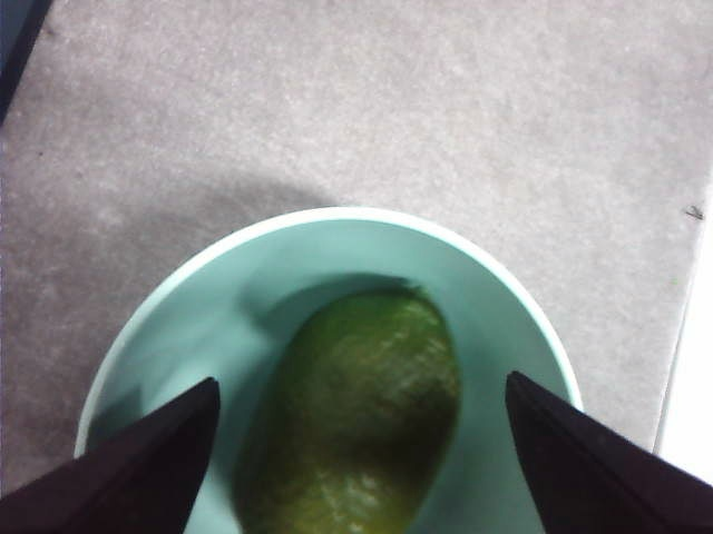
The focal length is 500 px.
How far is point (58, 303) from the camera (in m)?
0.161
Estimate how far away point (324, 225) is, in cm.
13.3
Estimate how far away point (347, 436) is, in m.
0.123
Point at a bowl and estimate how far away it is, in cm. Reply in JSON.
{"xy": [222, 299], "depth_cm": 14.4}
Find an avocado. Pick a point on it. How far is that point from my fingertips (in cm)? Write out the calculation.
Where the fingertips would meet: at (368, 389), depth: about 12.3 cm
Avocado: at (357, 413), depth: about 12.4 cm
Forward = object depth - fingertip depth = 12.4 - 12.3 = 0.1 cm
Right of the fingertips: about -0.3 cm
Down from the fingertips: about 0.6 cm
Distance = sqrt(forward^2 + right^2 + down^2) = sqrt(0.1^2 + (-0.3)^2 + 0.6^2) = 0.7 cm
